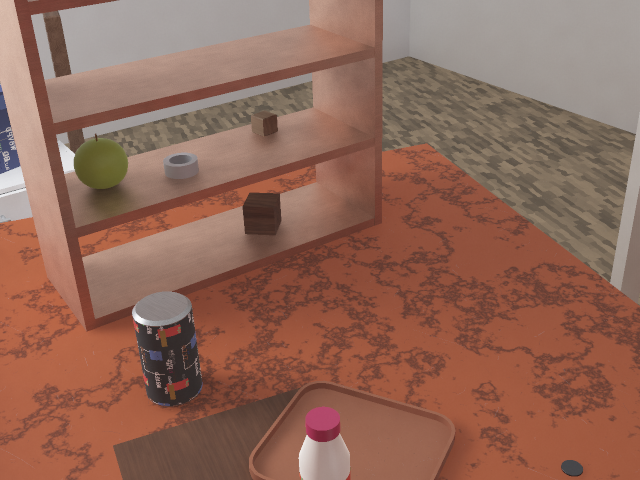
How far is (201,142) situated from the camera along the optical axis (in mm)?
1219

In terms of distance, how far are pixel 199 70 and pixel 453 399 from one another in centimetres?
54.5

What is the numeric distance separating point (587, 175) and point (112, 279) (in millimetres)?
2425

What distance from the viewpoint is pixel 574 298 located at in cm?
109.0

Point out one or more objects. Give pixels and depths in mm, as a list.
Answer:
- can [168,348]: 880 mm
- tray [366,431]: 875 mm

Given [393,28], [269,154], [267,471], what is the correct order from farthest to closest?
[393,28], [269,154], [267,471]

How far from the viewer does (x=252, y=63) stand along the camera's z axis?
1099mm

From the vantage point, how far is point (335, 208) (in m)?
1.315

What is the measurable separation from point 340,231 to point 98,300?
0.382 m

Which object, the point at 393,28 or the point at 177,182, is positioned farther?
the point at 393,28

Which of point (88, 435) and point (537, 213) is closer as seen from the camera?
point (88, 435)

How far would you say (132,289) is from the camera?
1.121m

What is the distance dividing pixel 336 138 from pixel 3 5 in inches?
20.05

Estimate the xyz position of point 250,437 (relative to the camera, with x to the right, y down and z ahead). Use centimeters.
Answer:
(-7.6, 21.7, 87.7)

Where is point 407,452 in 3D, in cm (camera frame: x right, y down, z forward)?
(9.3, 22.5, 84.6)

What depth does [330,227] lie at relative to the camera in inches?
49.56

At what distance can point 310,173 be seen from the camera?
147.0cm

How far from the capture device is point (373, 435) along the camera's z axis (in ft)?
2.852
